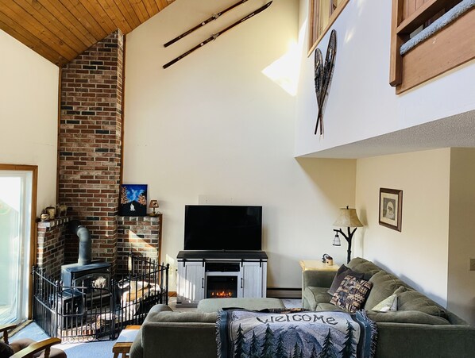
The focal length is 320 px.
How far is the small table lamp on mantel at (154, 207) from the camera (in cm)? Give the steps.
Edge pixels: (153, 199), (153, 216)
True span ≈ 25.6 cm
Span in pixels = 216 - 199 = 17 px
Depth = focal length × true span / span in pixels = 320 × 25.6 / 17 = 481.9 cm
